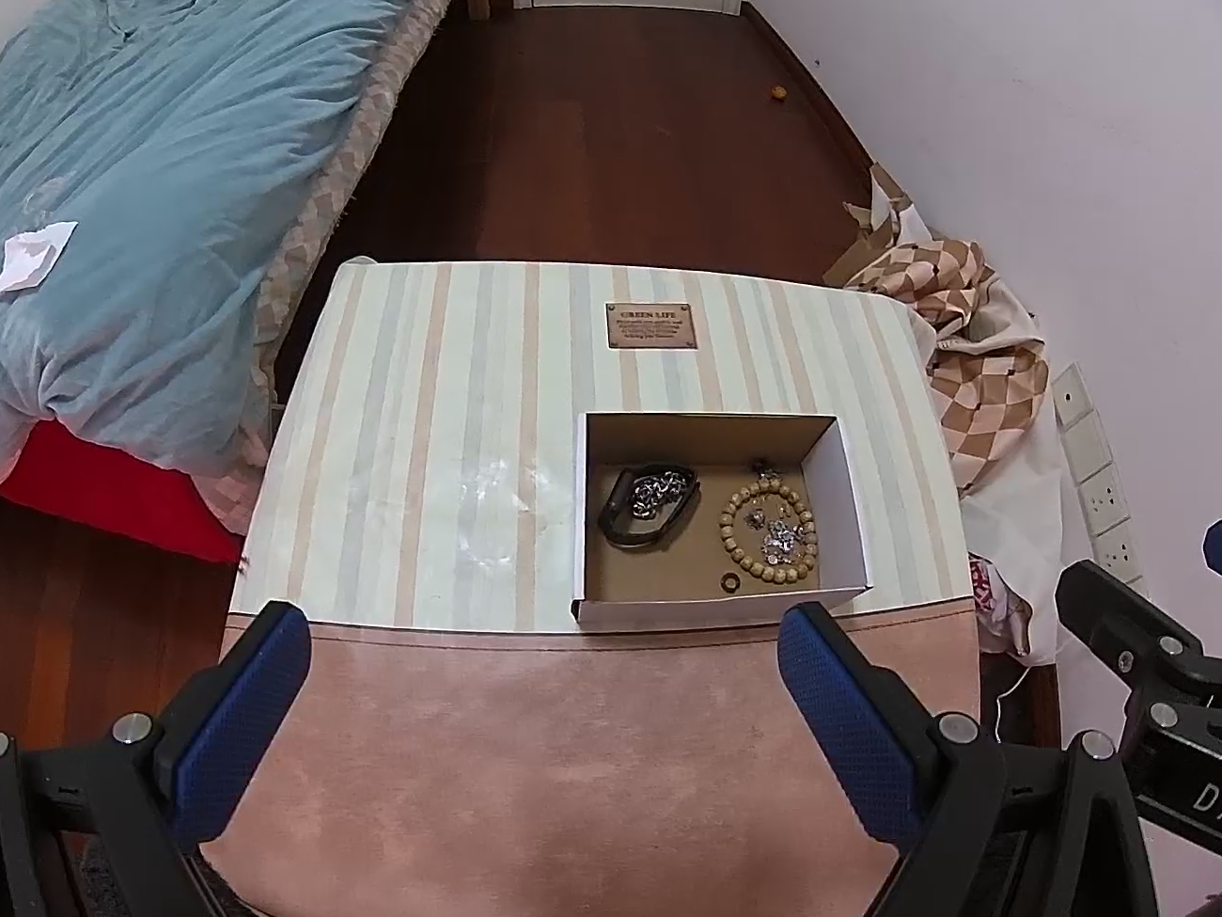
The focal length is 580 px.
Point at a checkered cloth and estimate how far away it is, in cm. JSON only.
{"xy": [988, 379], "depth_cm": 68.0}
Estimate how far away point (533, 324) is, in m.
0.49
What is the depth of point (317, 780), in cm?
31.8
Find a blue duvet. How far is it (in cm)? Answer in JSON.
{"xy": [168, 107], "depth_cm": 52.6}
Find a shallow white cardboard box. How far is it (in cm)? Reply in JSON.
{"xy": [826, 467], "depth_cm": 36.3}
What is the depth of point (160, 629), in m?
0.80
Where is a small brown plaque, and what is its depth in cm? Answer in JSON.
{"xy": [633, 324], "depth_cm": 48.2}
